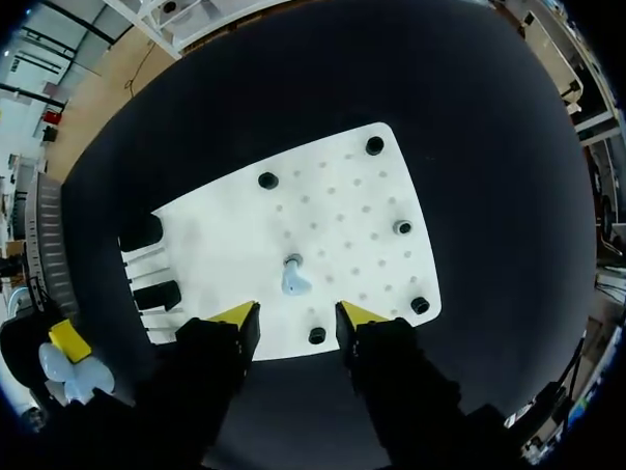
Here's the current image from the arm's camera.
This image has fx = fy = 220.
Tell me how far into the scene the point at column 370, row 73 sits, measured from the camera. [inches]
5.9
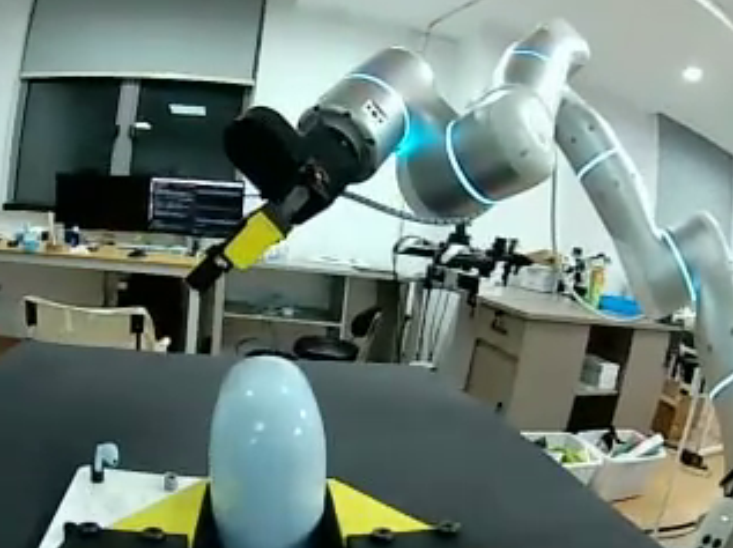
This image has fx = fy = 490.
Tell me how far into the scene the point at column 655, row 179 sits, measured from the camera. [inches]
140.9
